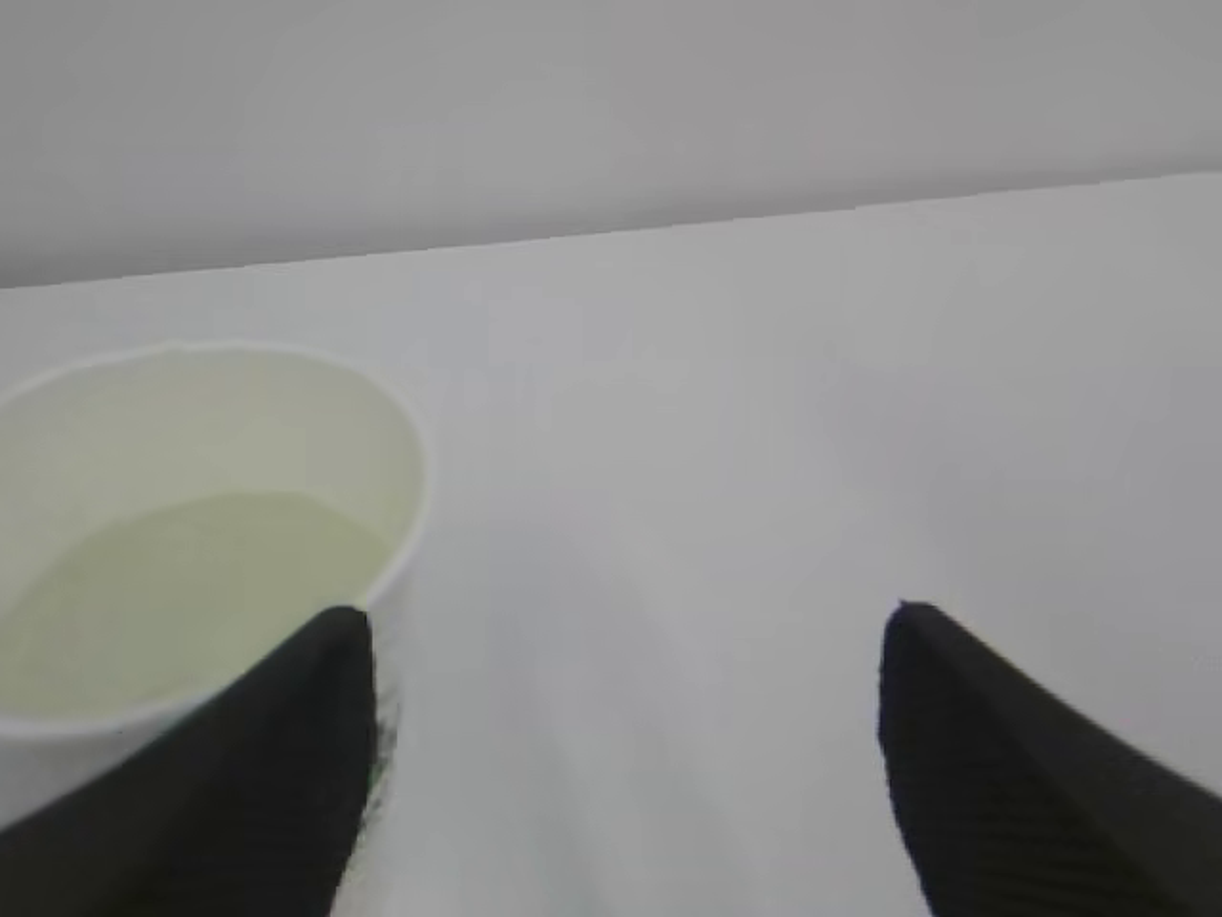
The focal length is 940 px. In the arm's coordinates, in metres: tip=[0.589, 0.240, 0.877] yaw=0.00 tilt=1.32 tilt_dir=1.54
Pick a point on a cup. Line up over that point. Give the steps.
Cup: pixel (182, 547)
Going straight down, the gripper lands: below the image
Gap right in the image: about -0.086 m
Gap up in the image: about 0.062 m
Image right, in the arm's axes = (cos(yaw), sin(yaw)) = (cos(0.00), sin(0.00)) = (1.000, 0.000)
Image up, in the arm's axes = (-sin(yaw), cos(yaw)) = (0.000, 1.000)
Move = gap right * image right + gap up * image up = -0.086 * (1.000, 0.000) + 0.062 * (0.000, 1.000) = (-0.086, 0.062) m
Goal = tip + move = (0.589, 0.240) + (-0.086, 0.062) = (0.503, 0.302) m
Distance to move = sqrt((-0.086)^2 + 0.062^2) = 0.106 m
Lined up before the move (within 0.02 m)? 0.106 >= 0.02, so no
